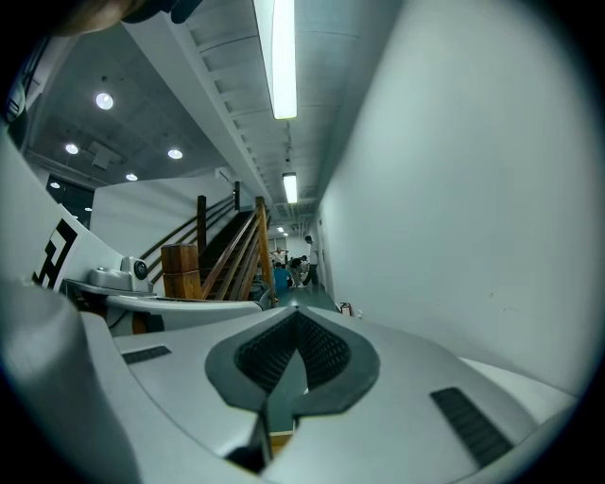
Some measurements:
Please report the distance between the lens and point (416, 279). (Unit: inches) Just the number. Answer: 23.3
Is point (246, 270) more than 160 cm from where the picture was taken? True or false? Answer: true
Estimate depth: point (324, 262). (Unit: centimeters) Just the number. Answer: 337.9
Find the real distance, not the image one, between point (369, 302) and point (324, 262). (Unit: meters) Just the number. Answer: 2.221
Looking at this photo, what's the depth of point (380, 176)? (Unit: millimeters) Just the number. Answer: 806
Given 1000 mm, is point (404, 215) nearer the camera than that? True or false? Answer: true
